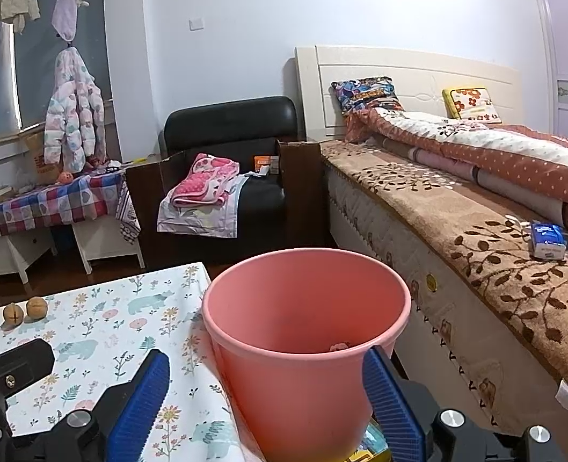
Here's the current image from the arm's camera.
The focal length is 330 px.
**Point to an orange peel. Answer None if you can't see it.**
None

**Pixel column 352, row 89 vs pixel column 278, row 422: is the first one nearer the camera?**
No.

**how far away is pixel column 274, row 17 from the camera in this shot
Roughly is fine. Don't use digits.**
One hundred eighty-four centimetres.

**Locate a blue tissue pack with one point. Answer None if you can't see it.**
column 547, row 240

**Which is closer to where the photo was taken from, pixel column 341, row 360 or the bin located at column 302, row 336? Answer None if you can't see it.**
Pixel column 341, row 360.

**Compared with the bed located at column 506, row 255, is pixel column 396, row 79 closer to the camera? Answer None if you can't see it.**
No.

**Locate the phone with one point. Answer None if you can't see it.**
None

